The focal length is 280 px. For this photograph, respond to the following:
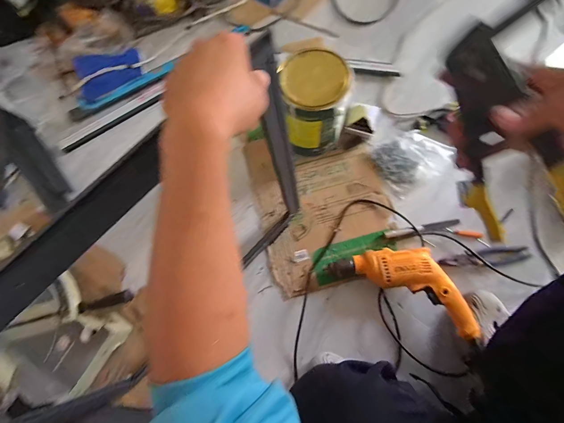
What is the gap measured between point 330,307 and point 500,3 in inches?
46.87

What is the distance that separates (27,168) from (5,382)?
1.955 ft

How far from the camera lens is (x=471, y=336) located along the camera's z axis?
0.56 metres

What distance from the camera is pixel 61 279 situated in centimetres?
65.3

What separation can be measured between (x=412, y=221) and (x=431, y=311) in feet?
1.15

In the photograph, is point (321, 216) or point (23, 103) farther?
point (23, 103)

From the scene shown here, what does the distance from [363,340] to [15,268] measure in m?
0.63

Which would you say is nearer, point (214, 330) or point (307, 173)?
point (214, 330)

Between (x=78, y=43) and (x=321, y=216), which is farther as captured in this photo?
(x=78, y=43)

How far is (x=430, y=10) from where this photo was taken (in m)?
0.95

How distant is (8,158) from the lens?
2.813 feet

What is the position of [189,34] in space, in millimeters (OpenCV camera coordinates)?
(-300, -577, 920)

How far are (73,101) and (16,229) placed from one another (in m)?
0.42

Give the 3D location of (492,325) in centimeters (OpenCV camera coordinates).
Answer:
(44.1, 24.0, 59.3)

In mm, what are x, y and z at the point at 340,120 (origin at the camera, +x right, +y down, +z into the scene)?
(140, -218, 677)

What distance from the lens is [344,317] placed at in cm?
66.8

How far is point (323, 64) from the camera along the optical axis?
593 millimetres

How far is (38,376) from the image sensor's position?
0.58m

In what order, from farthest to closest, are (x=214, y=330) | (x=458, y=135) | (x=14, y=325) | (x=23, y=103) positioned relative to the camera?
(x=23, y=103), (x=14, y=325), (x=458, y=135), (x=214, y=330)

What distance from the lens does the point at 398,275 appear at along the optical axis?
61.2 centimetres

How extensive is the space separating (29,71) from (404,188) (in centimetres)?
118.9

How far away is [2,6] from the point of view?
1.01 metres

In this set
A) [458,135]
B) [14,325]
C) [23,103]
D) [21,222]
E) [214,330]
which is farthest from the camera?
[23,103]
